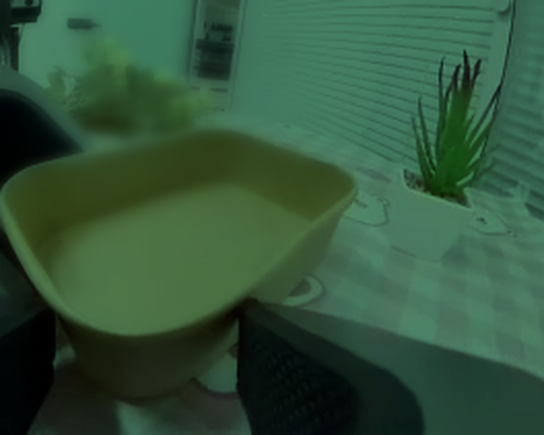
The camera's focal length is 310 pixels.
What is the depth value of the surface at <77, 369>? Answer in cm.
10.0 cm.
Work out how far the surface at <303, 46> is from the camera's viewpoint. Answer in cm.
94.8 cm.
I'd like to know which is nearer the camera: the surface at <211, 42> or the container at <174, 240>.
The container at <174, 240>.
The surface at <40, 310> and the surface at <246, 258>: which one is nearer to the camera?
The surface at <40, 310>.
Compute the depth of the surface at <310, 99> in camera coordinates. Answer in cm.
96.4 cm.
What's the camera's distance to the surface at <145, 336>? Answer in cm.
7.5 cm.
